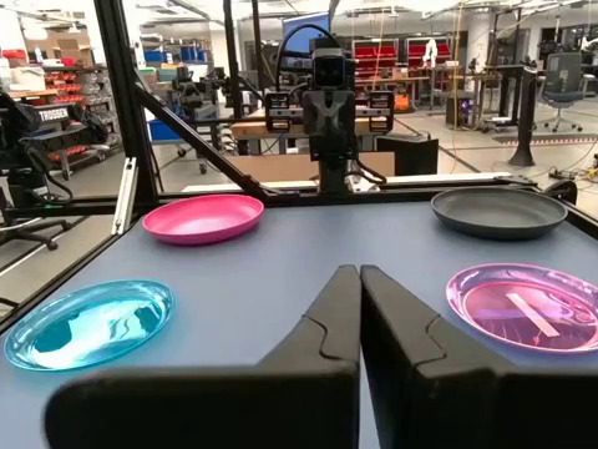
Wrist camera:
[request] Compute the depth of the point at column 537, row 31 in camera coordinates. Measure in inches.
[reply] 159.9
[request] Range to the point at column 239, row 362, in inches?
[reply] 14.5
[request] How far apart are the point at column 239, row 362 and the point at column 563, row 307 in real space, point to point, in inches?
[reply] 12.9
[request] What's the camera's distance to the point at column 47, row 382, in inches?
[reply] 14.1
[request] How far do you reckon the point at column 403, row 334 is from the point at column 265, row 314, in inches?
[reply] 15.1
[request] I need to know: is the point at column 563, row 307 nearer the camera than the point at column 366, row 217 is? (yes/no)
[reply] Yes
